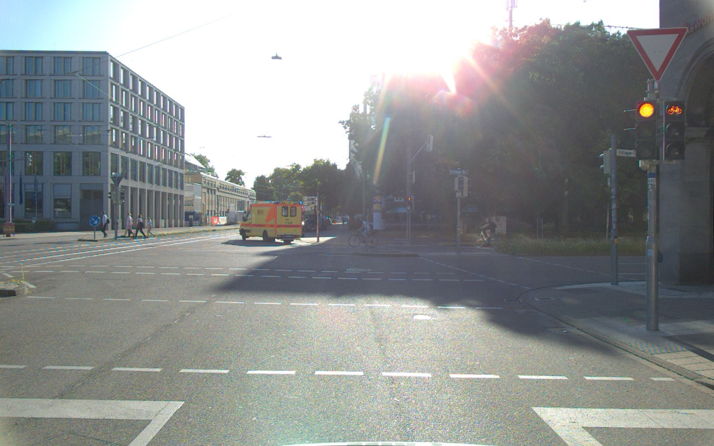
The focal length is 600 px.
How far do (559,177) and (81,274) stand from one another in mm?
41509

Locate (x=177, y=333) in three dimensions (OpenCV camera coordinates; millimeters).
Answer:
(-2525, 1485, 8195)

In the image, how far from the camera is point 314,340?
786 centimetres

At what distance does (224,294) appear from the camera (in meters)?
12.4

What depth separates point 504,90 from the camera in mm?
41363

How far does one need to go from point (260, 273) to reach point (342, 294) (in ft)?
15.9

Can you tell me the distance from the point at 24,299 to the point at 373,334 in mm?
6798

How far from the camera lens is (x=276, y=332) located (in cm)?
840

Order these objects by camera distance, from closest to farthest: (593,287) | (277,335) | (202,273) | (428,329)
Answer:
(277,335)
(428,329)
(593,287)
(202,273)

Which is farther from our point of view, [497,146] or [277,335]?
[497,146]

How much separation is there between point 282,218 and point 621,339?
33.8m

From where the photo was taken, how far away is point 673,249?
46.2 ft

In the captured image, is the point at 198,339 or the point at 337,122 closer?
the point at 198,339

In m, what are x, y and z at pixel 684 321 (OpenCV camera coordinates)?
(4.87, 1.48, 9.09)

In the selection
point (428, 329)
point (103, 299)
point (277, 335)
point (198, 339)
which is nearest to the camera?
point (198, 339)

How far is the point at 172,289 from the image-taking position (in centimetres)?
1296

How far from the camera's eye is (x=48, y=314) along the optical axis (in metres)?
9.49

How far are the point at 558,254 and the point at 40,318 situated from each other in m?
19.9

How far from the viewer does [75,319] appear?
9.06 metres

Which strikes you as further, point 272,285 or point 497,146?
point 497,146

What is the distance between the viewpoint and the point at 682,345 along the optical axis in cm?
762

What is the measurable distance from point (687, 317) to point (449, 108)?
3635 centimetres

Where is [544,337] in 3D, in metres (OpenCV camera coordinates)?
(2.54, 1.58, 8.42)
